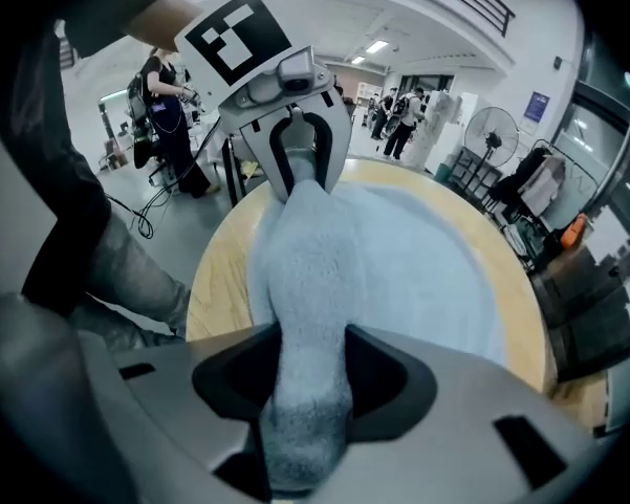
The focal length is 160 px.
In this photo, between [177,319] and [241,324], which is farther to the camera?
[177,319]

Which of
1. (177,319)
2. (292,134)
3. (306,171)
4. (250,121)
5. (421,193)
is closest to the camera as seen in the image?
(250,121)

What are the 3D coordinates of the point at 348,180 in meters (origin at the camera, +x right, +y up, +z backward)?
(0.060, 0.128, -0.265)

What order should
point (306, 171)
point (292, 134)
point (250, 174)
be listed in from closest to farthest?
point (306, 171) < point (292, 134) < point (250, 174)

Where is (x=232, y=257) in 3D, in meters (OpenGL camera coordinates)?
(-0.082, -0.005, -0.145)

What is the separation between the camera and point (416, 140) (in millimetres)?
2701

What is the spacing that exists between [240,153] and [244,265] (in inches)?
32.67

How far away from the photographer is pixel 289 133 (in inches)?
25.44

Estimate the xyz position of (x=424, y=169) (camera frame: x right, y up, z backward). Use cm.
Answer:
(225.3, 170.6, -263.9)

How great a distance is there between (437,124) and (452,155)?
2.759ft

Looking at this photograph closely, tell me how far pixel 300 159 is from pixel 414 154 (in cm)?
407.8

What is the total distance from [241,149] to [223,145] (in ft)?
0.51

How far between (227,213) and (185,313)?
106.4cm

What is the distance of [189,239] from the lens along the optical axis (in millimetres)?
1074

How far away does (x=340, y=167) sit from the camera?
0.15m

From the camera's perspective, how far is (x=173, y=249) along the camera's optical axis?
1.01 metres

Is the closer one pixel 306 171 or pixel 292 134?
pixel 306 171

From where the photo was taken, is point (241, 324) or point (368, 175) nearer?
point (241, 324)

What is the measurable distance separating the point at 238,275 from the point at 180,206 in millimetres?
1766

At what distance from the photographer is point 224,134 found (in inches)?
25.68

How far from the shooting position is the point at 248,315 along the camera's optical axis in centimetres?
12.5

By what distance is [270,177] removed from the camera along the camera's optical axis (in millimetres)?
149

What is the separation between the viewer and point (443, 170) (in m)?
2.10
